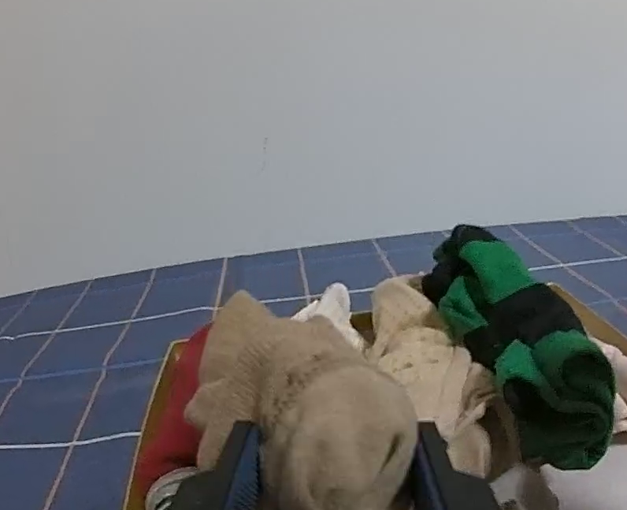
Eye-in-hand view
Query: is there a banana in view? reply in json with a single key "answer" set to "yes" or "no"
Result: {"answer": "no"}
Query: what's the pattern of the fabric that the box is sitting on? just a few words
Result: blue with a plaid or grid pattern
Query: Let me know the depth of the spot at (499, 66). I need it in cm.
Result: 53.5
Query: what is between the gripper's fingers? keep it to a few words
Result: a tan piece of clothing
